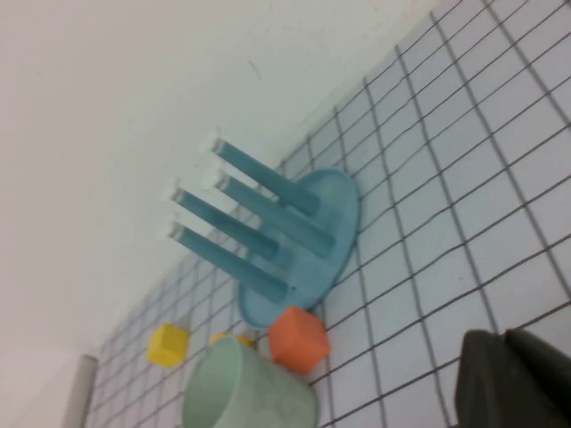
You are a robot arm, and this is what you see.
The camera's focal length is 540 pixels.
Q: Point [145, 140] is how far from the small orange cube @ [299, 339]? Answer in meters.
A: ~0.346 meters
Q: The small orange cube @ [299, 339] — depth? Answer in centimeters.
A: 40.6 centimeters from the camera.
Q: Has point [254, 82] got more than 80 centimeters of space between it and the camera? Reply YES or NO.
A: NO.
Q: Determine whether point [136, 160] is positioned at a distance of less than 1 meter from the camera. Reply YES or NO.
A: YES.
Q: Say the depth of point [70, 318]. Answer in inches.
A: Roughly 34.7 inches.
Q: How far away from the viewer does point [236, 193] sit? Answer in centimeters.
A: Depth: 44.1 centimeters.
